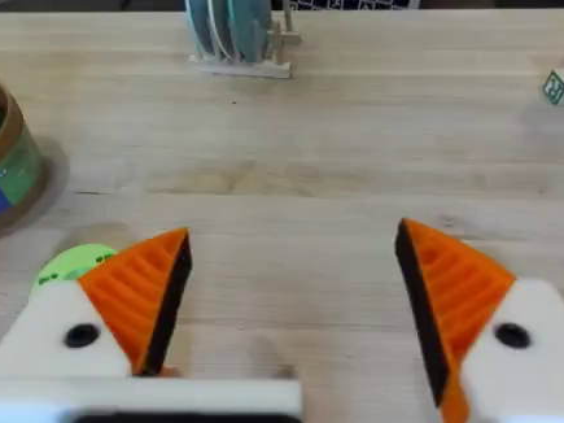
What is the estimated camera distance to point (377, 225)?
0.46 m

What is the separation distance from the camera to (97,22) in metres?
0.66

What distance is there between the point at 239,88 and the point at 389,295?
12.12 inches

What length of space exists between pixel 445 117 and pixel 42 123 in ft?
1.53

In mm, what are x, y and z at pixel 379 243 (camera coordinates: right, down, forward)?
(92, 30, 448)

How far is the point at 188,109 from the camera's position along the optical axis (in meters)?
0.56

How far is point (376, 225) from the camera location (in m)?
0.46

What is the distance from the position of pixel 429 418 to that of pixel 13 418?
333 mm

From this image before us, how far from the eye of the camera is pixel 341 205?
0.47 metres

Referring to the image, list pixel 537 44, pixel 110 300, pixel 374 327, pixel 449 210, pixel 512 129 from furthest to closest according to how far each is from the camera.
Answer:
pixel 537 44 > pixel 512 129 > pixel 449 210 > pixel 374 327 > pixel 110 300

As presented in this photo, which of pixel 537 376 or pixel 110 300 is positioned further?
pixel 110 300

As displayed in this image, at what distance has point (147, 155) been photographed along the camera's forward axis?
1.707ft

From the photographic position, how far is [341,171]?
1.627ft

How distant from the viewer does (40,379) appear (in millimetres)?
104

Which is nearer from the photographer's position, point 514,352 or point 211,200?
point 514,352

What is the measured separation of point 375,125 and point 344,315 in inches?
8.98

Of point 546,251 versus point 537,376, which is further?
point 546,251

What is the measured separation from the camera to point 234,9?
0.51 metres

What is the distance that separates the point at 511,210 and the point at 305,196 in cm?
20.1

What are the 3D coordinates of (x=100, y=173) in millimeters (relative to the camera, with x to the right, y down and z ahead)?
(-195, -41, 509)

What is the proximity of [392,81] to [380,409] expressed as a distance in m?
0.37

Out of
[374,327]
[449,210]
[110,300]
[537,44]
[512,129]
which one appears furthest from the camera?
[537,44]

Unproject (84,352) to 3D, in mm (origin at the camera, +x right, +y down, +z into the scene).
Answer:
(-47, 34, 114)
